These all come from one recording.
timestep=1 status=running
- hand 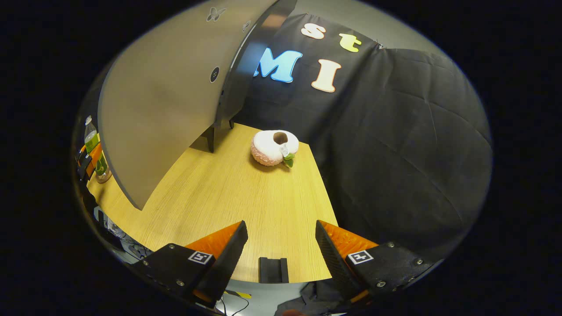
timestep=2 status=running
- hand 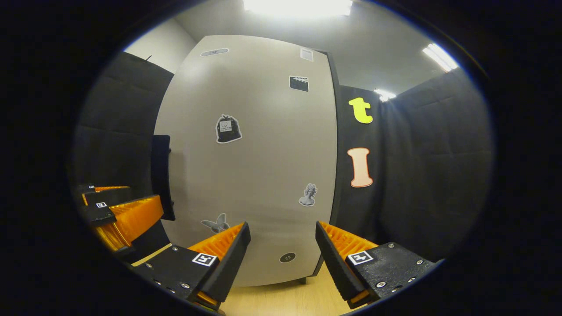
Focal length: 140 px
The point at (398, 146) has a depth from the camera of seventy-five centimetres.
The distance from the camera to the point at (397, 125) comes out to seventy-nine centimetres.
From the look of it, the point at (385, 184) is eighty centimetres from the camera.
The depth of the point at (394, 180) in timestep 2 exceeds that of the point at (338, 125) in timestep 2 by forty-six centimetres.
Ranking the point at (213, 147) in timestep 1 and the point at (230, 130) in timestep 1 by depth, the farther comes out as the point at (230, 130) in timestep 1.
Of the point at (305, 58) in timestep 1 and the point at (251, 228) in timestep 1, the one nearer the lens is the point at (251, 228) in timestep 1.
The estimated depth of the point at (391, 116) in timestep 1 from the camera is fifty-four centimetres.
